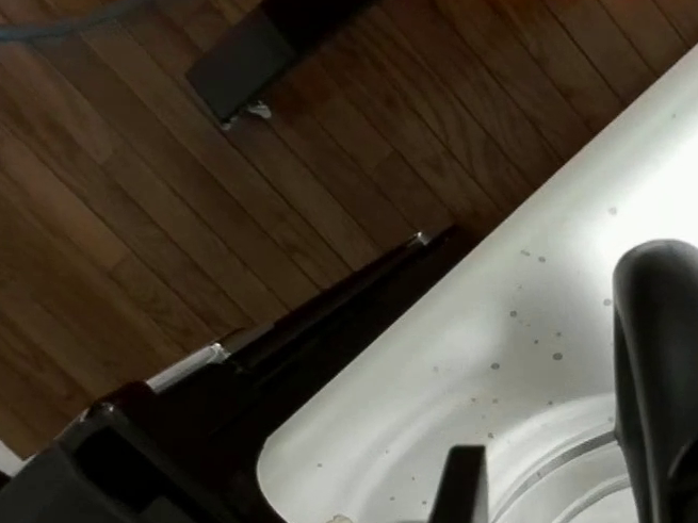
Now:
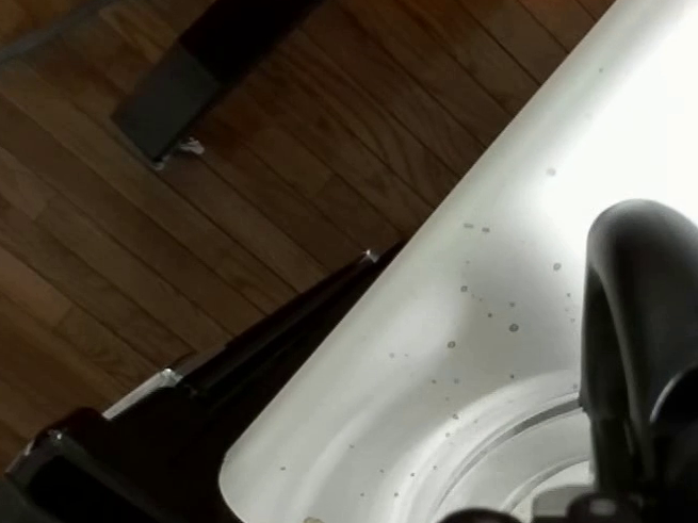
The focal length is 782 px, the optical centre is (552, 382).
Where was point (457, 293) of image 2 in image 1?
[506, 317]
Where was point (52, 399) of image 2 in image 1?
[100, 342]
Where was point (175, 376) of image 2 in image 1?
[223, 352]
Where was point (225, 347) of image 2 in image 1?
[273, 325]
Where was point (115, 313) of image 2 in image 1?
[168, 264]
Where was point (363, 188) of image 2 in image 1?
[421, 168]
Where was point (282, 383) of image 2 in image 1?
[324, 367]
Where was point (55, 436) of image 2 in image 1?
[108, 408]
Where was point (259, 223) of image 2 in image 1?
[316, 191]
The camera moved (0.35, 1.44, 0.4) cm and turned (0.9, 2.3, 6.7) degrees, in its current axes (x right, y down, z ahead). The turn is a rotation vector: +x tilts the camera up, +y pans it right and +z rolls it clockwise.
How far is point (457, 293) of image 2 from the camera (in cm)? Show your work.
Match in image 1: (506, 317)
Lens distortion: small
With the camera's turn undone = (506, 317) rotated by (-0.9, -2.3, -6.7) degrees = (468, 337)
Shift in y = 337 - 293 = 44 px
Pixels from centre = 337 - 382 = -45 px
Depth = (focal length * move down - pixels from centre * move ahead) / shift = (782 * 1.44 - (-45) * 0.4) / 44 = (1126.08 - (-18)) / 44 = 1144.08 / 44 = 26.0 cm
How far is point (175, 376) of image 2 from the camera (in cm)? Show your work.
Match in image 1: (223, 352)
Lens distortion: small
With the camera's turn undone = (223, 352) rotated by (-0.9, -2.3, -6.7) degrees = (185, 405)
Shift in y = 405 - 376 = 29 px
Pixels from centre = 405 - 382 = 23 px
Depth = (focal length * move down - pixels from centre * move ahead) / shift = (782 * 1.44 - 23 * 0.4) / 29 = (1126.08 - 9.2) / 29 = 1116.88 / 29 = 38.5 cm
